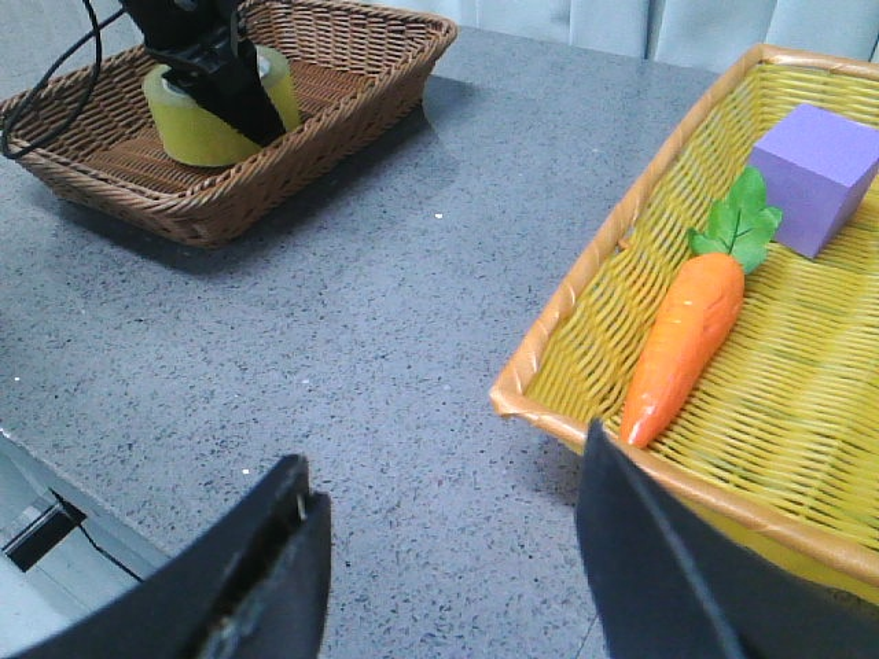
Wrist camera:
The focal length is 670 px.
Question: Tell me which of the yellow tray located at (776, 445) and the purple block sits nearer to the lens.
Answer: The yellow tray.

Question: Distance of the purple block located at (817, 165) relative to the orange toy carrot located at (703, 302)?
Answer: Approximately 0.119 m.

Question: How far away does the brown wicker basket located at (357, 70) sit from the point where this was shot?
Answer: Approximately 0.668 m.

